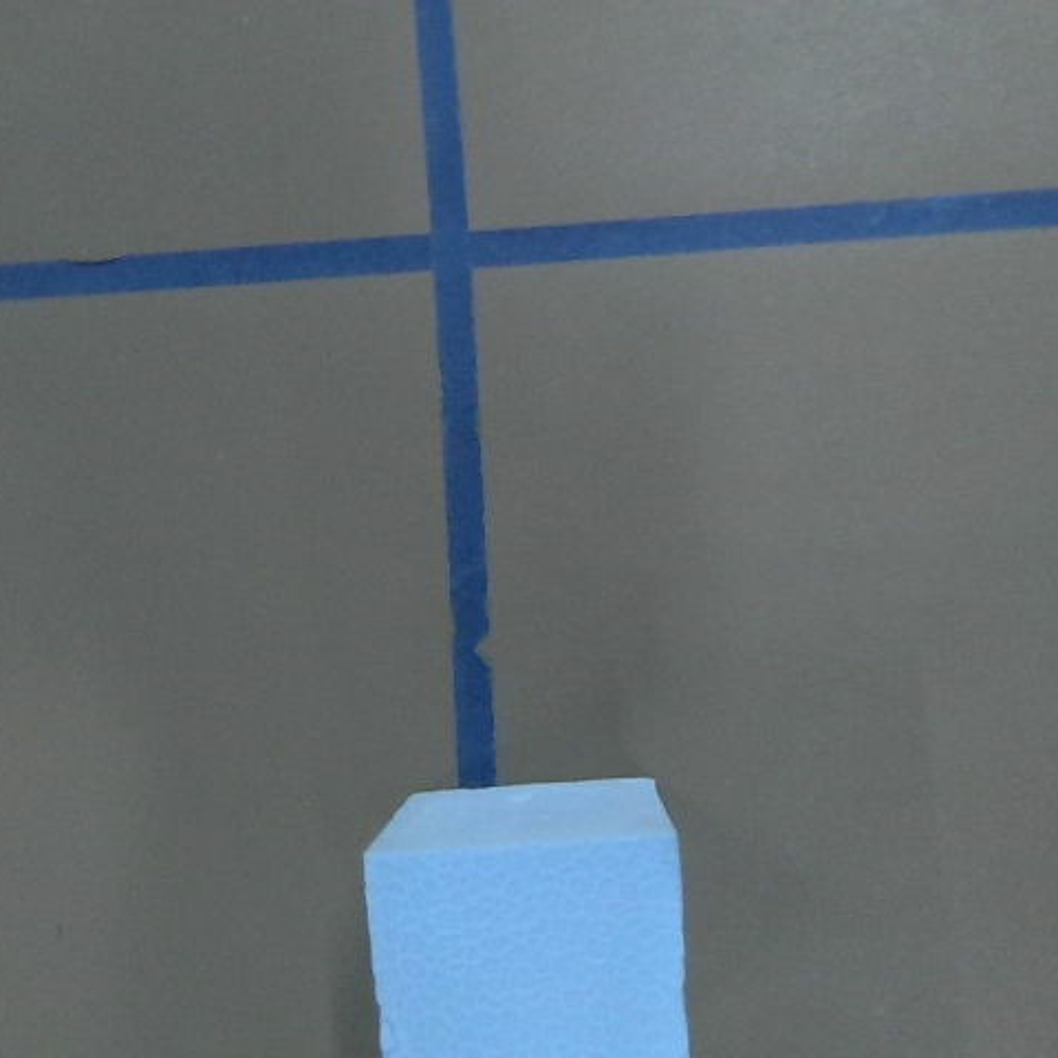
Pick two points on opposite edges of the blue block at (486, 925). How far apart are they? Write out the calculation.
Real size ≈ 5.6 cm
Edges: (371, 930), (679, 917)
Size in the image = √((679 - 371)² + (930 - 917)²) = 308 px
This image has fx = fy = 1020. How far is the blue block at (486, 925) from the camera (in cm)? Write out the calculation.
Depth = focal length · real size / size in the image = 1020 · 5.6 / 308 = 18.5 cm
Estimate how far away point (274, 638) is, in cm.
26.1
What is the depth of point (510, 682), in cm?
25.7
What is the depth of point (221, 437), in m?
0.265
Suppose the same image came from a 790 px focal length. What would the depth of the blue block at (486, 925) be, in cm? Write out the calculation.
Depth = focal length · real size / size in the image = 790 · 5.6 / 308 = 14.4 cm
